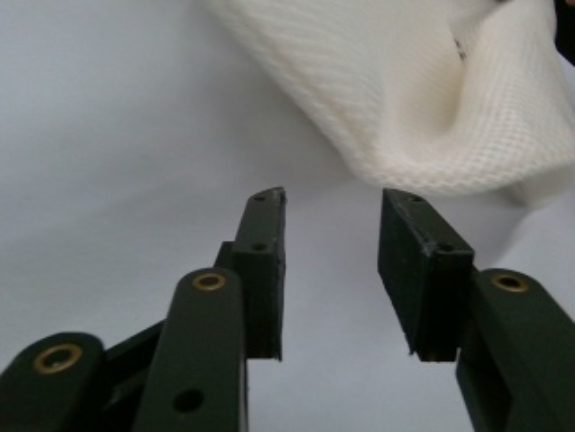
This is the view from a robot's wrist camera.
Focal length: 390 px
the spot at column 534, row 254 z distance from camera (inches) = 12
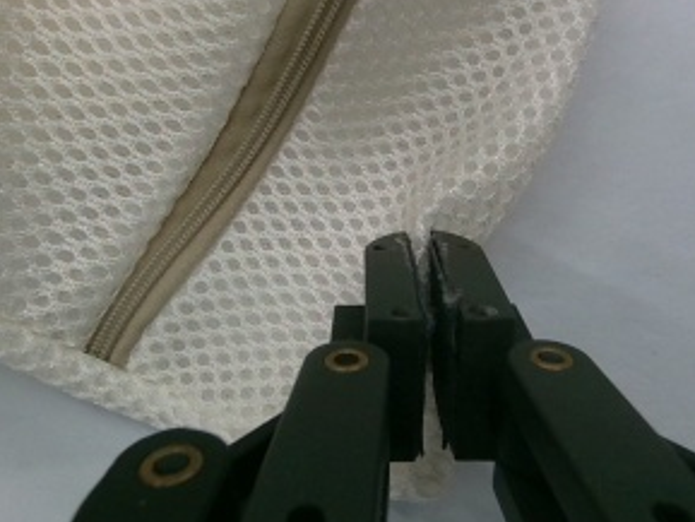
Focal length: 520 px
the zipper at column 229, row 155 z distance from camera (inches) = 5
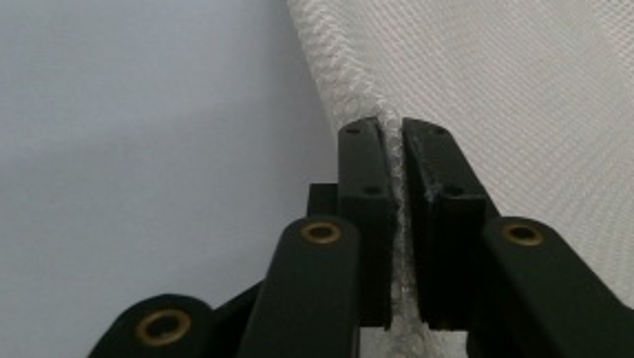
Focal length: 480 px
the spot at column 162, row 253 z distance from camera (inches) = 6
